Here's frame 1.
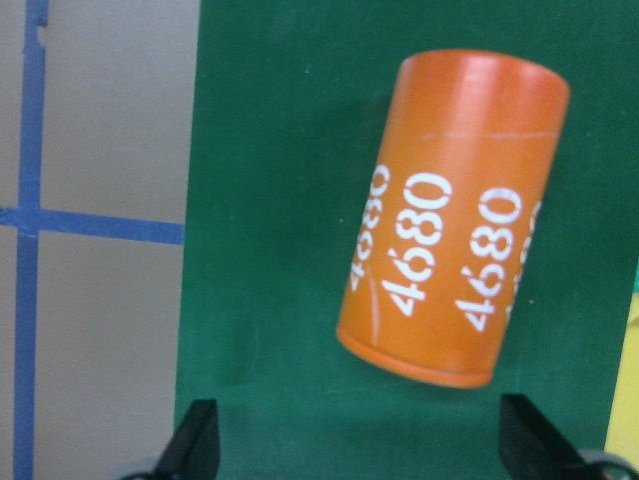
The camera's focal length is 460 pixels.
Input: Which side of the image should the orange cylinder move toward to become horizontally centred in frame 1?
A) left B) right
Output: A
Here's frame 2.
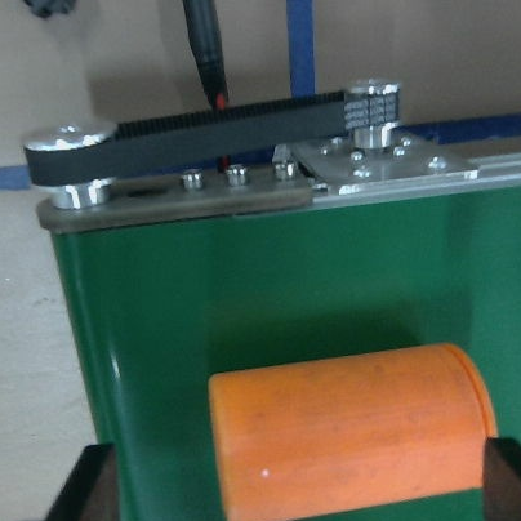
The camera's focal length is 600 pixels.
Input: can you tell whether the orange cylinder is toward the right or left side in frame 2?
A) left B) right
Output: B
